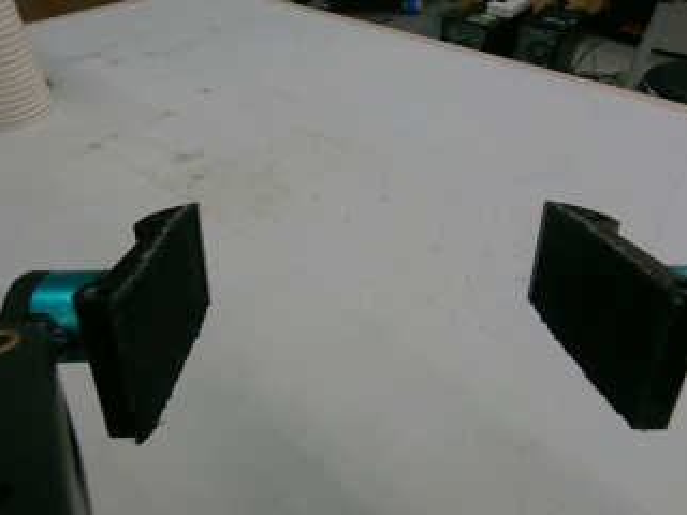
the point at 129,348 z distance from camera	3 inches
camera proximity the point at 117,471 vs the point at 230,112	the point at 117,471
foreground pick, the point at 117,389 vs the point at 376,417	the point at 117,389
the point at 258,352 distance from lens	8 inches
the point at 503,406 depth	8 inches
